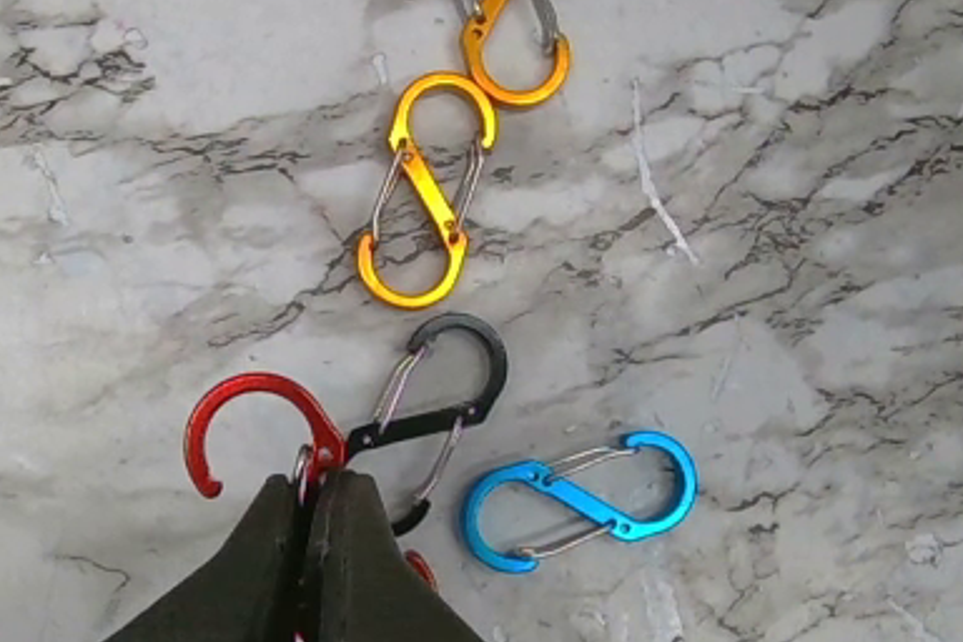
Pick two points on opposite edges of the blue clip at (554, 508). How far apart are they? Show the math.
Real size ≈ 5.1 cm
Edges: (466, 533), (695, 469)
Size in pixels = √((695 - 466)² + (533 - 469)²) = 238 px
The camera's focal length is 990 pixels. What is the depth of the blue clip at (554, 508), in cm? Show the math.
Distance from the camera = focal length · real size / size in pixels = 990 · 5.1 / 238 = 21.2 cm
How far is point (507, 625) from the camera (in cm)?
21.0
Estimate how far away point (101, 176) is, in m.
0.205
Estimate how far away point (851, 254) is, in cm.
22.0
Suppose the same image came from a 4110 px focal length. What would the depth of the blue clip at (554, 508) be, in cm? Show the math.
Distance from the camera = focal length · real size / size in pixels = 4110 · 5.1 / 238 = 88.1 cm
